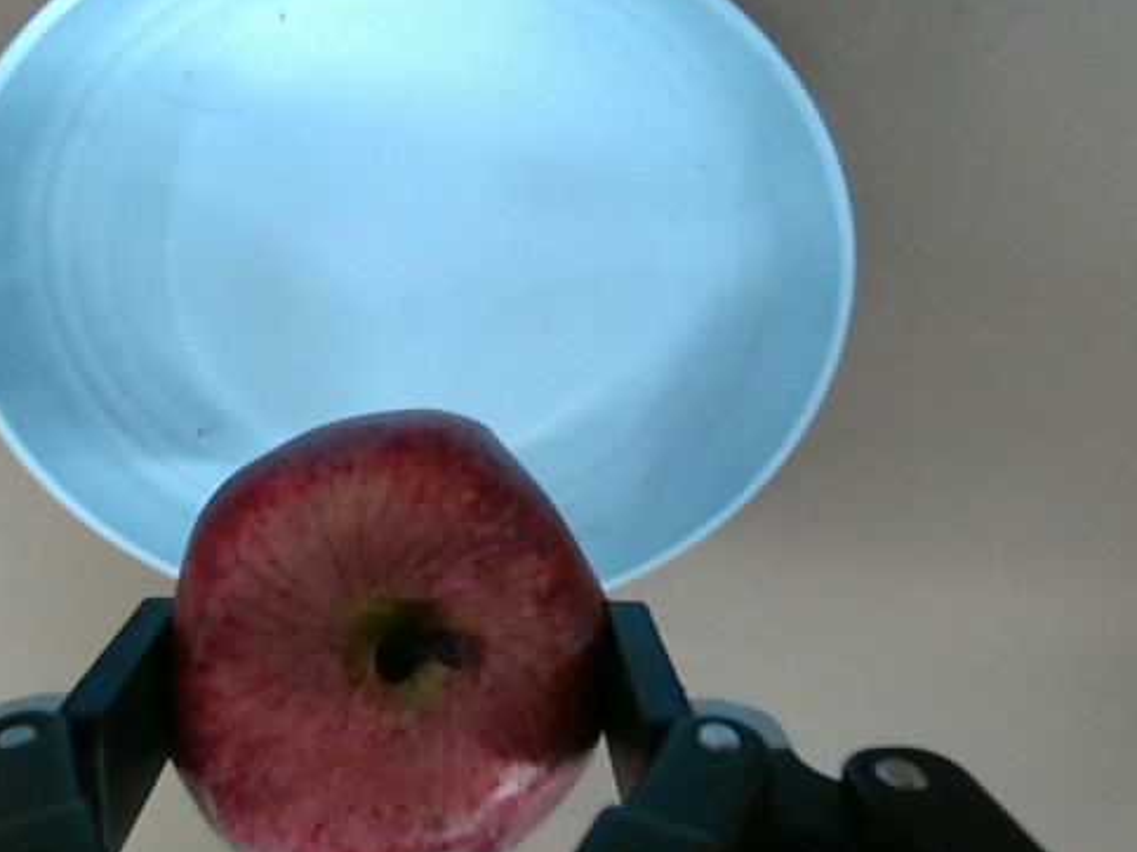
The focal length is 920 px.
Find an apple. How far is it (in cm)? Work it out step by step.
Position in the image: (387, 610)
Edges: (175, 644), (603, 644)
Size in the image = 603 - 175 = 428 px
Real size ≈ 6.2 cm
Distance = focal length * real size / size in the image = 920 * 6.2 / 428 = 13.3 cm
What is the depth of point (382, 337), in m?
0.23
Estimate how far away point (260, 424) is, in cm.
24.5
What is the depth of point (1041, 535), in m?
0.29
